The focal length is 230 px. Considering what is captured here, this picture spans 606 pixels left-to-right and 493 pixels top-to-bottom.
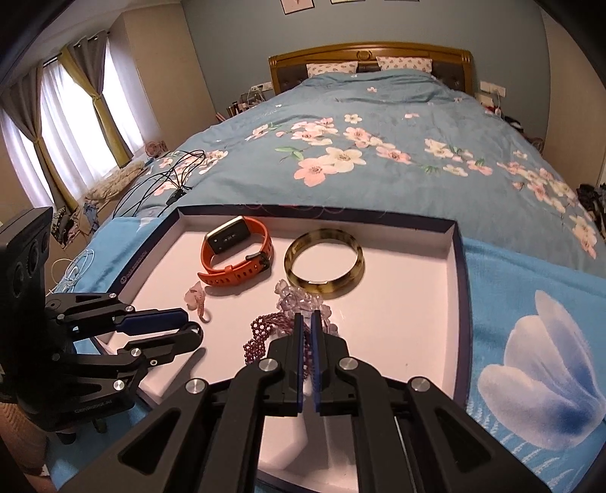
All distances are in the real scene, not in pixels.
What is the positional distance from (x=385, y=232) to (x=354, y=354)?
0.098 meters

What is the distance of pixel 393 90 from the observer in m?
1.083

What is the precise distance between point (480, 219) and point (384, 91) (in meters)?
1.285

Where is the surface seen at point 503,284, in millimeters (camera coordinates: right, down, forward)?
(155, 17, 131)

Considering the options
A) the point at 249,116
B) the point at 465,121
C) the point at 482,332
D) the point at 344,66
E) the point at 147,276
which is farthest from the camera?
the point at 344,66

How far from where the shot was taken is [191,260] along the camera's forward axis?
22.4cm

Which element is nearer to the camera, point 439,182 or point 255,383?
point 255,383

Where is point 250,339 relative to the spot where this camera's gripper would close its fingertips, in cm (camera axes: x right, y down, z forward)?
(-3.9, 1.7, 2.4)

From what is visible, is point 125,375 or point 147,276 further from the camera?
point 147,276

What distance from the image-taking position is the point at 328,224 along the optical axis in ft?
0.635

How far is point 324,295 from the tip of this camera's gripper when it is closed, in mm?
41

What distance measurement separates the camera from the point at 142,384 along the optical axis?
137 mm

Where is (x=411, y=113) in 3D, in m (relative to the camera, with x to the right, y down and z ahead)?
(0.445, -0.621, 0.748)

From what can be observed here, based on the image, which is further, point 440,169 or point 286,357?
point 440,169

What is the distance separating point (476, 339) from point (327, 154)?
427 millimetres

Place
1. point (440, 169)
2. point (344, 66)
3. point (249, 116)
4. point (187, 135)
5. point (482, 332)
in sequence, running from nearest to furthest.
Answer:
point (482, 332)
point (440, 169)
point (249, 116)
point (344, 66)
point (187, 135)

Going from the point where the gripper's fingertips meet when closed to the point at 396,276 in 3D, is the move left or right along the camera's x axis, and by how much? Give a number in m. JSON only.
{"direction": "right", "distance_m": 0.067}

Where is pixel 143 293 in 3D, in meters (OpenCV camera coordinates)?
(-0.175, 0.033, 0.208)

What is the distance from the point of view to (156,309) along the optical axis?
150 mm

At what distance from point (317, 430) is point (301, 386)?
0.062m

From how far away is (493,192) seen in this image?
331mm

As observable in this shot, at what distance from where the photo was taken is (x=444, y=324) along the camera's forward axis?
130 millimetres

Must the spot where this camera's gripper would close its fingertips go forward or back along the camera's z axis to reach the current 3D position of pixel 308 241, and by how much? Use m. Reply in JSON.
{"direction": "forward", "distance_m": 0.071}

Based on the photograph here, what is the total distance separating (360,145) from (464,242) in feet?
1.348

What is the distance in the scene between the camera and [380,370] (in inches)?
4.81

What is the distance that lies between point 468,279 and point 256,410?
0.429ft

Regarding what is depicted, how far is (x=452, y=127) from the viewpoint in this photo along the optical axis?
0.615 meters
